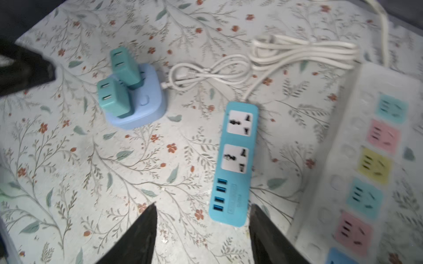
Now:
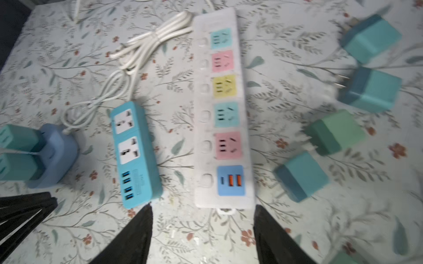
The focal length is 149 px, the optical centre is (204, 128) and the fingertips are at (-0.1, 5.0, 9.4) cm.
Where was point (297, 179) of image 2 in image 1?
out of view
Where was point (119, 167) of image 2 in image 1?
[218, 170]
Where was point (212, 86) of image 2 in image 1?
[359, 155]
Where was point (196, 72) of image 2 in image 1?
[345, 127]
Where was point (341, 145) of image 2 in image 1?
out of view
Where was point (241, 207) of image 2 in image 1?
out of view
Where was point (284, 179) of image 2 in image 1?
out of view
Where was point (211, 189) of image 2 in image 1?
out of view
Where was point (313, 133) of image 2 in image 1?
out of view
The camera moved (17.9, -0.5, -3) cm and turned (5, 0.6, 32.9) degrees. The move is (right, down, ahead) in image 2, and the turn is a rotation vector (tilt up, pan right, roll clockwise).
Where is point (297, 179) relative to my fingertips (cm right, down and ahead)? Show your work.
Same point in image 1: out of view, so can't triangulate
Estimated depth ~ 17.3 cm
Right of the camera ~ 11.0 cm
Down from the camera ~ 5.6 cm
Offset = (right, down, depth) - fingertips = (11.0, 5.6, 17.3) - (-0.1, 5.0, 9.4) = (11.1, 0.6, 7.9) cm
Between the fingers? no
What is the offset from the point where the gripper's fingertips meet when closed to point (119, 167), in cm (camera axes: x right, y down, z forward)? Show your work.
Same point in image 1: (218, 170)
Lens distortion: small
With the camera's turn undone = (218, 170) rotated by (-5, -0.6, -32.9) degrees = (242, 169)
Shift in x = 242 - 119 = 123 px
Pixels from centre = 242 - 204 = 38 px
Depth = (focal length * move right - pixels from centre * move ahead) / shift = (149 * 17.9 - 38 * (-3)) / 123 = (2667.1 - (-114)) / 123 = 2781.1 / 123 = 22.6 cm
Right of the camera ~ -12.8 cm
Down from the camera ~ 5.6 cm
Offset = (right, down, depth) - fingertips = (-12.8, 5.6, 22.6) - (-0.1, 5.0, 9.4) = (-12.7, 0.6, 13.2) cm
Between the fingers? no
